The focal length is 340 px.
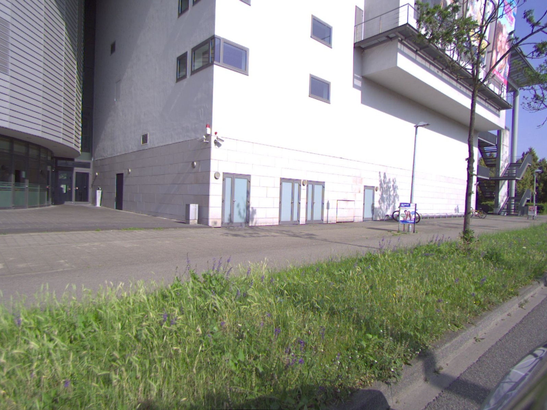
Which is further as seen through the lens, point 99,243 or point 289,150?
point 289,150

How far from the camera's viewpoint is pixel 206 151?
44.6 feet

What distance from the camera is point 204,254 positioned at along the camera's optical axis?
7.64 meters

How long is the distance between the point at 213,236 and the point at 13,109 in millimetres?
10326

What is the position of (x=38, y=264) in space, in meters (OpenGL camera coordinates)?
(-4.13, -1.02, -5.70)

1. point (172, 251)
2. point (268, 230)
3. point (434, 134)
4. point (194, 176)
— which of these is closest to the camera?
point (172, 251)

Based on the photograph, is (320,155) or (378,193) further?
(378,193)

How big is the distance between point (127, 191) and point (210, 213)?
8.78 metres

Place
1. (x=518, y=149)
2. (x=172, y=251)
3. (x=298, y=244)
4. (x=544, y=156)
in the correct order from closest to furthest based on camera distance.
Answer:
1. (x=172, y=251)
2. (x=298, y=244)
3. (x=518, y=149)
4. (x=544, y=156)

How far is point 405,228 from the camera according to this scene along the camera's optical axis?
1619cm

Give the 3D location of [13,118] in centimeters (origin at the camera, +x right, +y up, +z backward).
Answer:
(-1066, 342, -1311)

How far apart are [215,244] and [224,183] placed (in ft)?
16.4

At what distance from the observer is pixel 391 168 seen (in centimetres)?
2355

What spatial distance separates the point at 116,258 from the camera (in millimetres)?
6593

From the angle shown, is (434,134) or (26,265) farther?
(434,134)

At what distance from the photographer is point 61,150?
2015 centimetres

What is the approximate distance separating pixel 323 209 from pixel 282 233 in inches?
266

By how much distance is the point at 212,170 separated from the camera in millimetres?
13397

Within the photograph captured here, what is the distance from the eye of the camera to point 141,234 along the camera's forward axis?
1003 cm

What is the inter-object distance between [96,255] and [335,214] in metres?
14.4

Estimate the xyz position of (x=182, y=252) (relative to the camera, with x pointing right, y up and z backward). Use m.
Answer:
(-2.07, -1.04, -7.54)

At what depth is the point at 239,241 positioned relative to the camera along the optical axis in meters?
9.83

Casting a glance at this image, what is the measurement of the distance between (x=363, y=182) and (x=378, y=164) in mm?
2087
